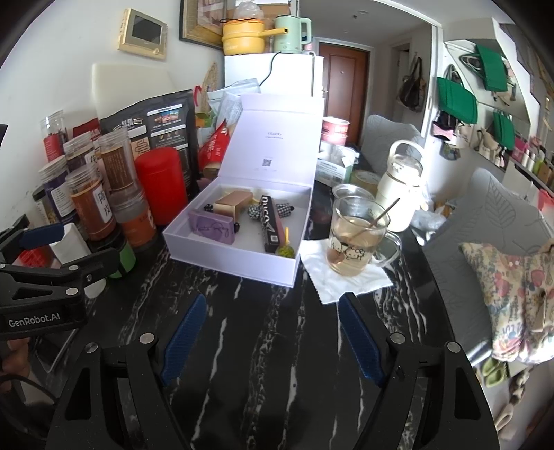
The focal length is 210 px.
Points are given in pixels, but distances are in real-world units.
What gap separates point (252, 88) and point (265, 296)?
2.074 feet

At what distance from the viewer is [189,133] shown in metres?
0.45

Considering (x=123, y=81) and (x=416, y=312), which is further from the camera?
(x=123, y=81)

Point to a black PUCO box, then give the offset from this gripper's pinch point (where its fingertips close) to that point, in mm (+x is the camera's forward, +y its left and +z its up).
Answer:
(272, 225), offset (238, 1, 55)

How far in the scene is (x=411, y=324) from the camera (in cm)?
25.3

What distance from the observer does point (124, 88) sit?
1.214 feet

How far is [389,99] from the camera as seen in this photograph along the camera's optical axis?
7.279 ft

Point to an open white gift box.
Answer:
[229, 267]

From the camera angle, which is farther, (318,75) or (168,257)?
(318,75)

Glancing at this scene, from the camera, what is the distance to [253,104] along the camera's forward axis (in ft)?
1.63

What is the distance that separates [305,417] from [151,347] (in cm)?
20.5

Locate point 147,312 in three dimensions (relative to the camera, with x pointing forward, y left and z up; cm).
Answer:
(26.5, 18.7, -11.4)

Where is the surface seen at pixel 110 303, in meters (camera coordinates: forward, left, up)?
(0.266, 0.269, -0.111)

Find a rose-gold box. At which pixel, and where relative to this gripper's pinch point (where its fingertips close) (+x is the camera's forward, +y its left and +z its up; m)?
(233,203), offset (0.251, 0.072, 0.096)

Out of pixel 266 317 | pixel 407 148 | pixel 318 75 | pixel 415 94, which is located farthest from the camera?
pixel 415 94

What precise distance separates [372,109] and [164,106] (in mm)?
3553

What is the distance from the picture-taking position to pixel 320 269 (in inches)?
13.35

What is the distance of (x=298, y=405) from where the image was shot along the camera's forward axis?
0.18 metres

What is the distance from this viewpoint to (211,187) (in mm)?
456

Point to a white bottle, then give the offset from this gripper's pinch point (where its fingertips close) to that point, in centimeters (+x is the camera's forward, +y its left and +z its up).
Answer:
[400, 187], offset (22.4, -24.8, 13.2)

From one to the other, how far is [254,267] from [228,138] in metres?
0.37
